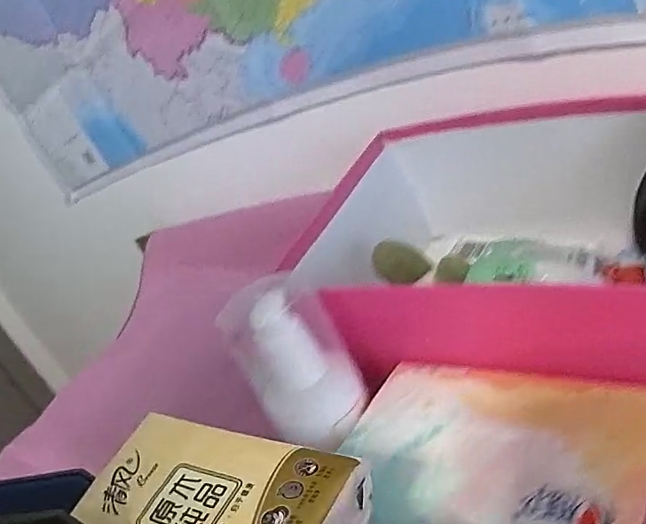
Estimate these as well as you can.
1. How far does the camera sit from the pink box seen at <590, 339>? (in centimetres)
18.3
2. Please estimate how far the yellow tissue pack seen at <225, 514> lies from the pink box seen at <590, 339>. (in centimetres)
14.2
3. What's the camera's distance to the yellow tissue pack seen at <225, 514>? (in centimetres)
11.9
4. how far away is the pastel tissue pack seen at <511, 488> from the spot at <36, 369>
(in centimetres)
149.8
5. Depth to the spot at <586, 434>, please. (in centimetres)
16.7
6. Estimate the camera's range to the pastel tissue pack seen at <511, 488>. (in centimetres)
16.0
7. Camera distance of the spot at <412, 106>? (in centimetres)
40.8
